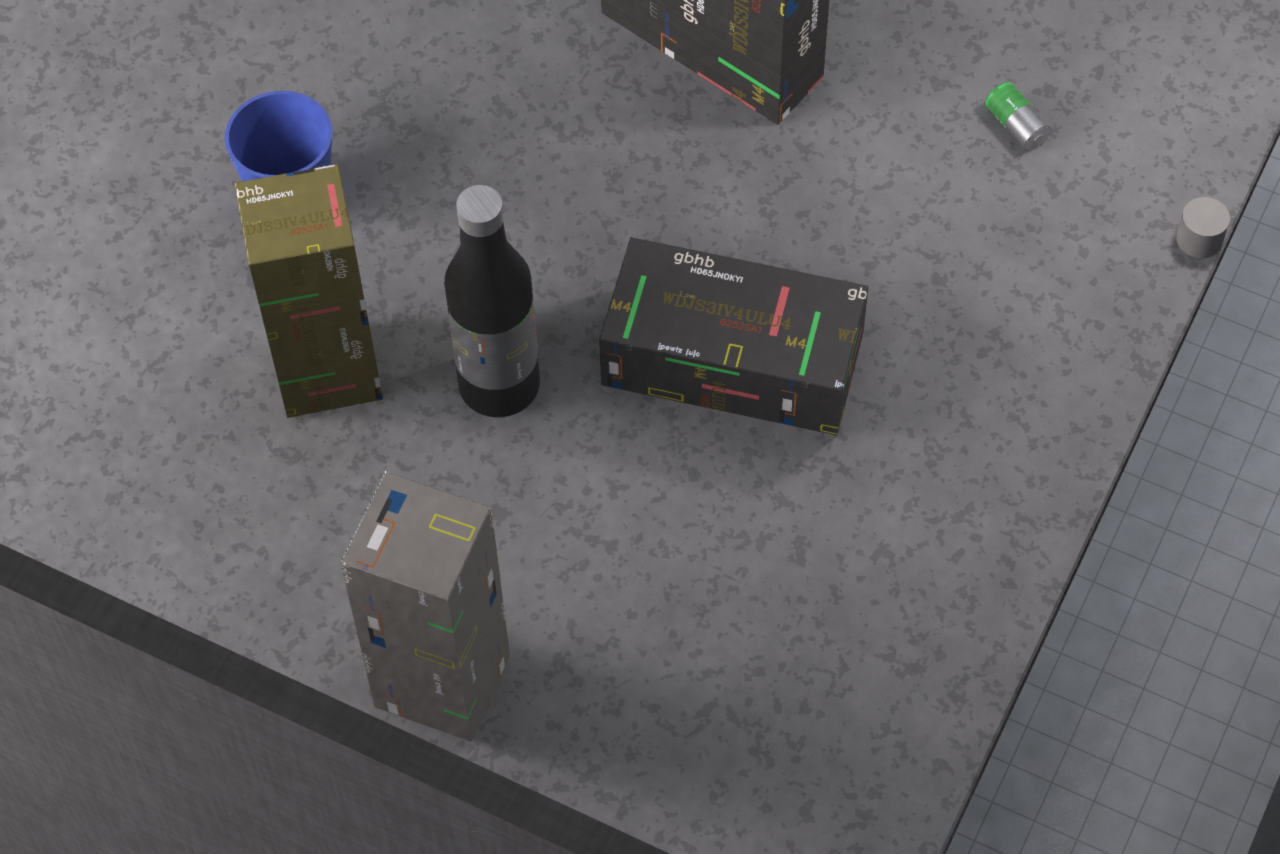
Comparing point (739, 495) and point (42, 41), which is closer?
point (739, 495)

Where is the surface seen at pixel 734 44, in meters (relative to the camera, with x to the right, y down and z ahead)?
(0.071, -0.289, 2.077)

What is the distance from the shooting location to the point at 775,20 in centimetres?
201.4

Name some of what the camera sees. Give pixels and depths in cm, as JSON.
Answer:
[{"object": "battery", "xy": [1018, 116], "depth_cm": 209.2}]

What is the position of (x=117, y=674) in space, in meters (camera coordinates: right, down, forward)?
(-0.272, 0.129, 1.432)

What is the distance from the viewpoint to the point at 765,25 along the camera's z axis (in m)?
2.028

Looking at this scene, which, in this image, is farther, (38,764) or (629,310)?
(629,310)

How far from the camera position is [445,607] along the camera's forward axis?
5.543ft

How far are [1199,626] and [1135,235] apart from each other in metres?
0.897

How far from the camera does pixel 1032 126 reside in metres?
2.086

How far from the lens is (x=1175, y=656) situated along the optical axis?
2848 mm

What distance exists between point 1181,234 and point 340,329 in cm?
63.2

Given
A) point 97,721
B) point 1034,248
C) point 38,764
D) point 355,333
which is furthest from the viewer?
point 1034,248

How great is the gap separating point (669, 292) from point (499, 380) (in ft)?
0.452

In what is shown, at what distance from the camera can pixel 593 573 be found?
193.2cm

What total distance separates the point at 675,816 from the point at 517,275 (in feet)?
1.248

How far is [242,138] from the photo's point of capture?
80.41 inches

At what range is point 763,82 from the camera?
208.9 centimetres
